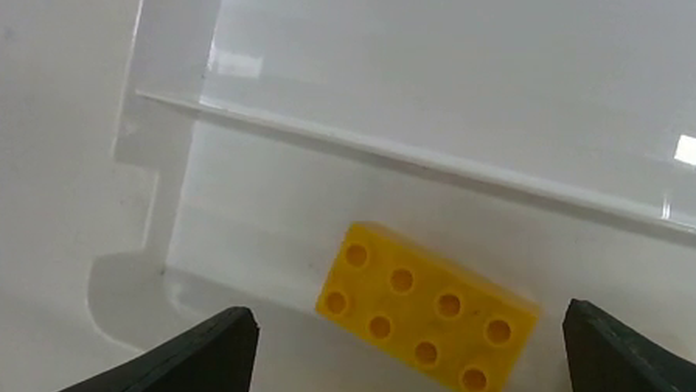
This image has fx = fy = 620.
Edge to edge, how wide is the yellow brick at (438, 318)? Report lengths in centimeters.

3 cm.

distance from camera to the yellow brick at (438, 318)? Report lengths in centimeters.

18 cm.

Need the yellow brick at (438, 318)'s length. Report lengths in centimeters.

6 cm.

